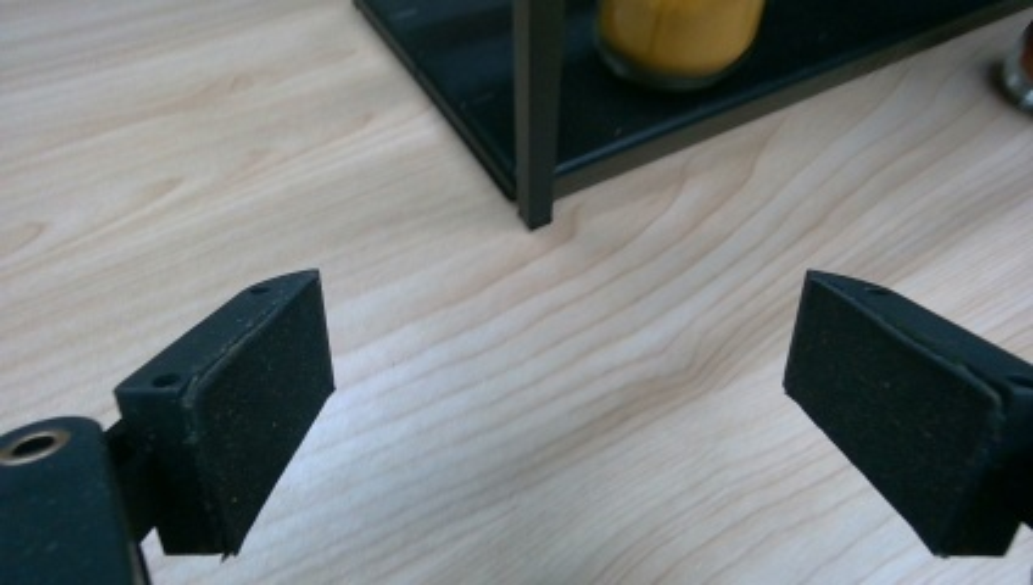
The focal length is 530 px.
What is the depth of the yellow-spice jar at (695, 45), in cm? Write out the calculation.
Physical size ≈ 6.0 cm
Opposite edges: (600, 45), (751, 45)
Size in pixels = 751 - 600 = 151 px
Depth = focal length * physical size / size in pixels = 530 * 6.0 / 151 = 21.1 cm
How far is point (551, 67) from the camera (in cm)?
14.3
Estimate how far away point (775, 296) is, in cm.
17.6
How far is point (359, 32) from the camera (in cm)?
28.2
